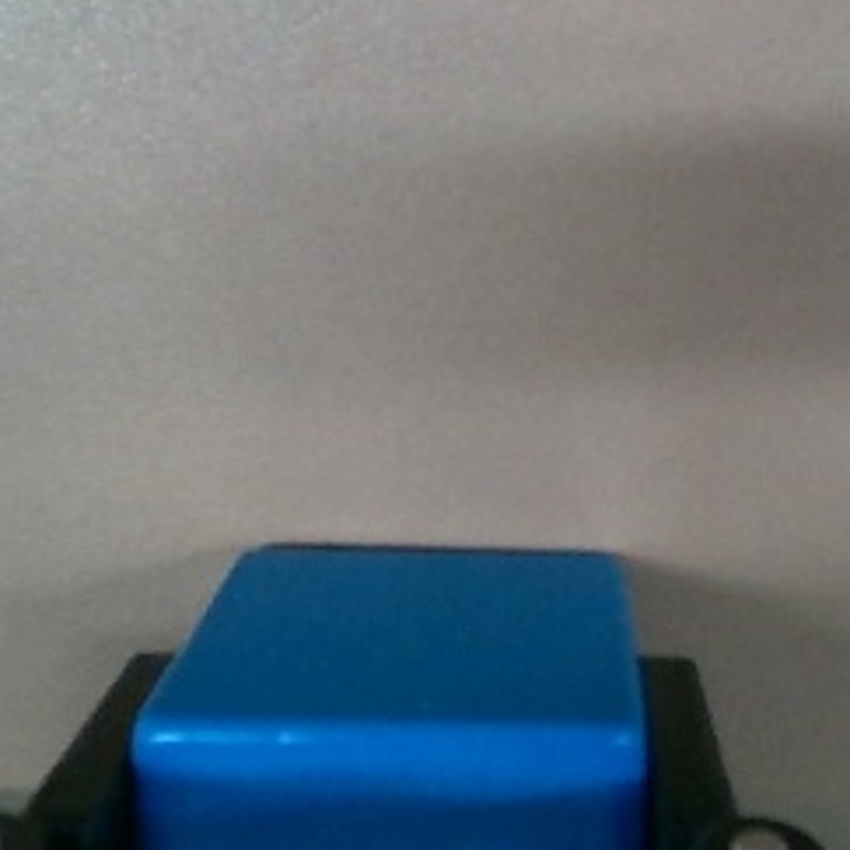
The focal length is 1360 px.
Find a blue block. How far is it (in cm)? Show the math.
Pixel: (397, 739)
Opposite edges: (141, 809), (641, 809)
Span in pixels = 641 - 141 = 500 px
Physical span: about 4.5 cm
Depth = focal length * physical span / span in pixels = 1360 * 4.5 / 500 = 12.2 cm
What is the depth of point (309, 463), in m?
0.173
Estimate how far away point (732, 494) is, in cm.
17.0
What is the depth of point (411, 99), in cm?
16.6
